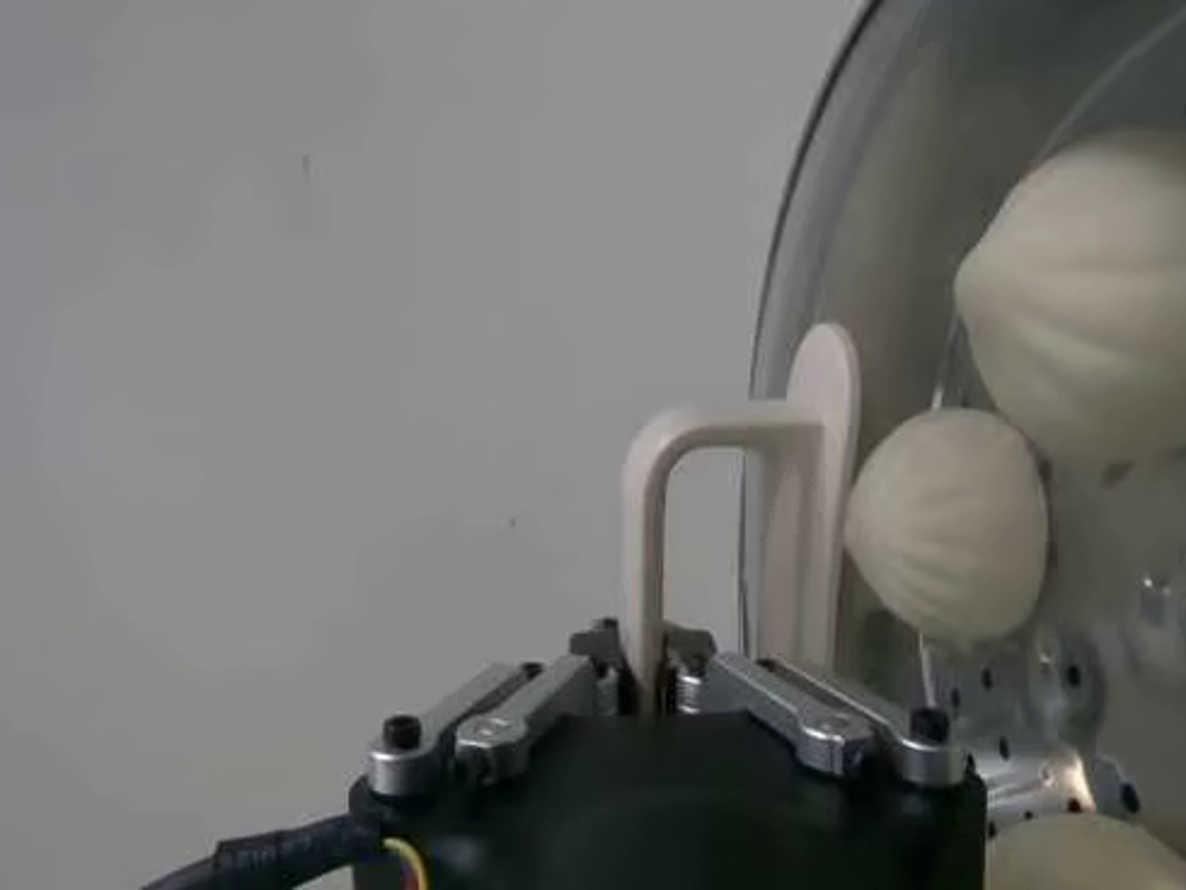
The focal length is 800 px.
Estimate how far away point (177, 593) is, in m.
0.54
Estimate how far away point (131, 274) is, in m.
0.50
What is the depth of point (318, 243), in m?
0.50
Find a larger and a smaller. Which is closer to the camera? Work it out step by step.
Larger: pixel (1126, 291), depth: about 16.4 cm
Smaller: pixel (945, 523), depth: about 24.6 cm
Comparison: 16.4 < 24.6
Closer to the camera: larger
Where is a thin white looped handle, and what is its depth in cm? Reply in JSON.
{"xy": [717, 530], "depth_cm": 55.4}
